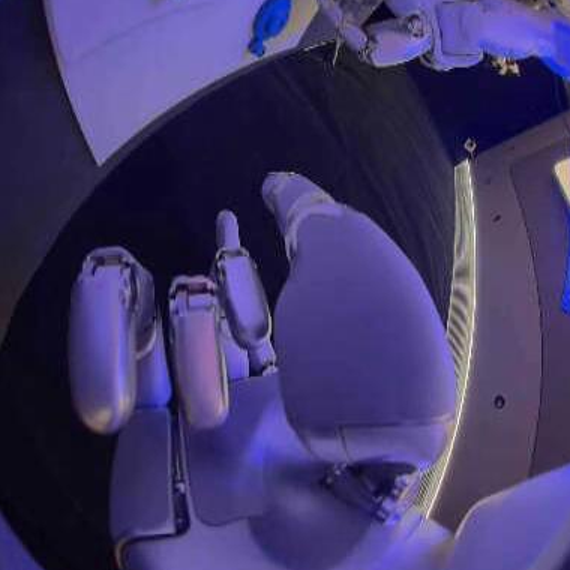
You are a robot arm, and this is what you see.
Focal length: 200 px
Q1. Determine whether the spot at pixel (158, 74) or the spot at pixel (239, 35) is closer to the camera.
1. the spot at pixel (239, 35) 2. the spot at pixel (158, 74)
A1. 2

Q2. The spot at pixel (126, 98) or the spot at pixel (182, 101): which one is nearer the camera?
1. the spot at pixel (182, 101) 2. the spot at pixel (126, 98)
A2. 2

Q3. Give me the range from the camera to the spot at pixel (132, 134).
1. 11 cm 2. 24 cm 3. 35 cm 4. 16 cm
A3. 4

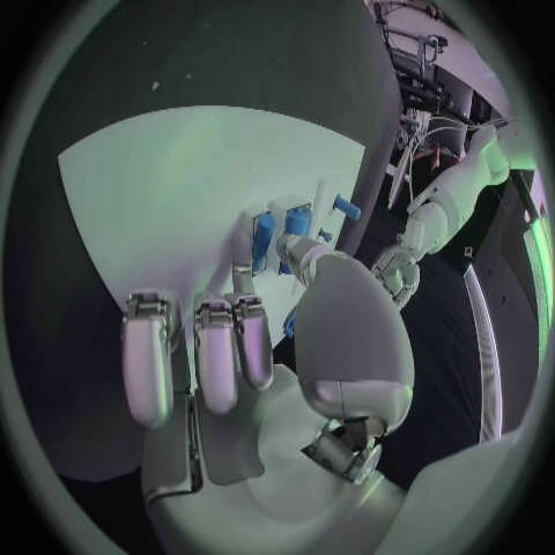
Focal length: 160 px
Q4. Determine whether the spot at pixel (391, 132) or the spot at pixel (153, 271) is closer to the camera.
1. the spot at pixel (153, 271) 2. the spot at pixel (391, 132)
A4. 1

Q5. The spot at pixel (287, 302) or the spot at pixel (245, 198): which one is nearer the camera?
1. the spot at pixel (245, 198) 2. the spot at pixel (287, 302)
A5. 1

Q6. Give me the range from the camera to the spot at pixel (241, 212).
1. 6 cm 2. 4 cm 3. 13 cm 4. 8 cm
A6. 3

